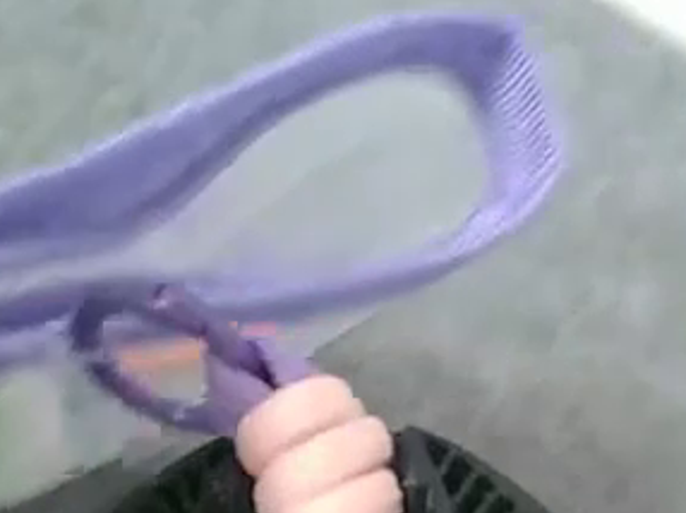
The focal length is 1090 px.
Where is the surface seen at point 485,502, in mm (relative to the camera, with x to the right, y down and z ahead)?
(14, 25, 110)

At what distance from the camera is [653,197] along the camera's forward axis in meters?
0.41

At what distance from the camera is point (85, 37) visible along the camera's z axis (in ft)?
1.42

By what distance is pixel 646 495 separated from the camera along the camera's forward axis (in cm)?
33.6

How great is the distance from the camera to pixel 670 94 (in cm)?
45.1

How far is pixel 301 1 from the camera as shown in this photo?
46.3 centimetres

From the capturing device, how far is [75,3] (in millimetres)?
444

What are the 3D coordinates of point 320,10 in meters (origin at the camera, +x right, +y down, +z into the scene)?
(-0.010, -0.104, 0.460)

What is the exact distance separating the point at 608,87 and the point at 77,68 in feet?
0.70

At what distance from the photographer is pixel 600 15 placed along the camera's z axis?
1.567 feet

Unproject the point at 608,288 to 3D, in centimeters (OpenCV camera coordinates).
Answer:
(9.3, 1.1, 38.1)

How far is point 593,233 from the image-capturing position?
0.40 m

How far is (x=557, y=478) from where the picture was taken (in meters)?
0.34
